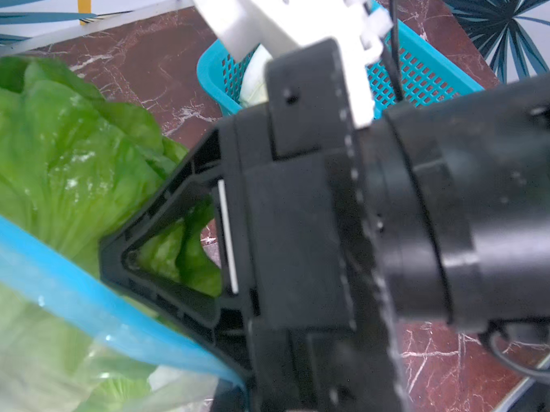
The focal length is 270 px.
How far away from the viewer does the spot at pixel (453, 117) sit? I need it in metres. 0.079
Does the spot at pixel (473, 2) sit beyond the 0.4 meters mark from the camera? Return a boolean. True
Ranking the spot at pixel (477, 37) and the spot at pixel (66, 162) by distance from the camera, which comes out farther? spot at pixel (477, 37)
